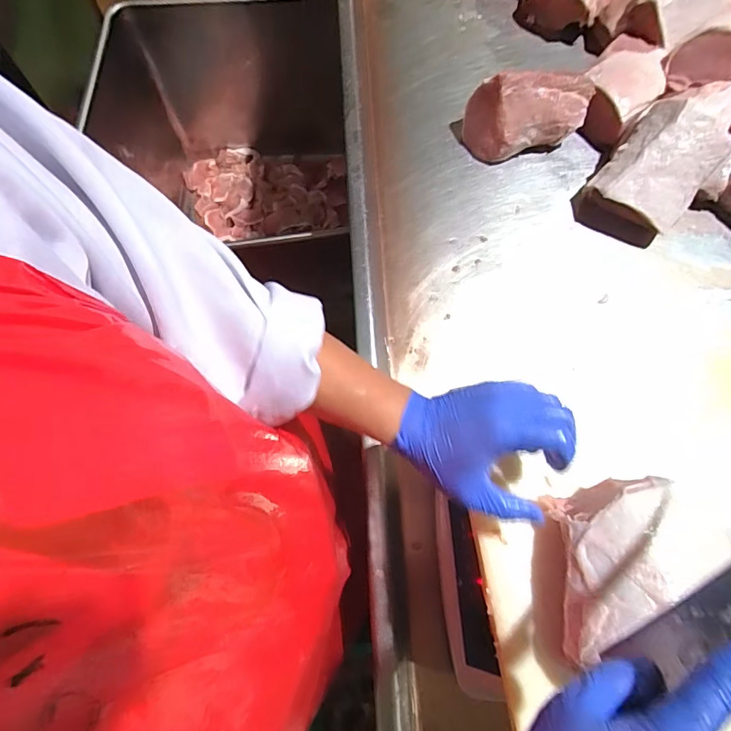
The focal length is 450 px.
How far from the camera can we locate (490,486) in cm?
34.3

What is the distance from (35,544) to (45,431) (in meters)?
0.040

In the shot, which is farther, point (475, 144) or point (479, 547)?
point (475, 144)

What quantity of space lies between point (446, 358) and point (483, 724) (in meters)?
0.424

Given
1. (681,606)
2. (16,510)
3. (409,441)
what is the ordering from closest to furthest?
(16,510) → (681,606) → (409,441)

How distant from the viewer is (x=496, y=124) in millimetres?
676

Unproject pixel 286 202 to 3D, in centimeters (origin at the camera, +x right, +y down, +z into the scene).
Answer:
(-24.6, -50.5, 140.9)

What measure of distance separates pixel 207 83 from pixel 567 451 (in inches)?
65.49

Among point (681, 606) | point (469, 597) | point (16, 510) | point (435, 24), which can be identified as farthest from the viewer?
point (435, 24)

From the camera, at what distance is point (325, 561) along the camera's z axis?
36.2 centimetres

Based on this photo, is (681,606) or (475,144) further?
(475,144)

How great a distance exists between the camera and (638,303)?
0.645 m

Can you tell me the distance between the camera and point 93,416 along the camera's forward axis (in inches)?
7.34

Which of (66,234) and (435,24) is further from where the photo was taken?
(435,24)

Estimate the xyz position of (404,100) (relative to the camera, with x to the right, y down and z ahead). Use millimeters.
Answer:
(67, -455, 779)

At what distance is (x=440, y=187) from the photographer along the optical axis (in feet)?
2.359

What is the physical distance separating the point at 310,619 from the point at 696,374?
1.892 feet

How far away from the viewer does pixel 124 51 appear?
1210 millimetres

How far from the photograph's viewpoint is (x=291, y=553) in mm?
306

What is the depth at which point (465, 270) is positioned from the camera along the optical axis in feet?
2.190

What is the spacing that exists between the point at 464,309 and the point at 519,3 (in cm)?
59.6

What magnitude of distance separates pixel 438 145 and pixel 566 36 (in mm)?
318

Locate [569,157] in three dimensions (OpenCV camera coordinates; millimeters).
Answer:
(327, -333, 728)
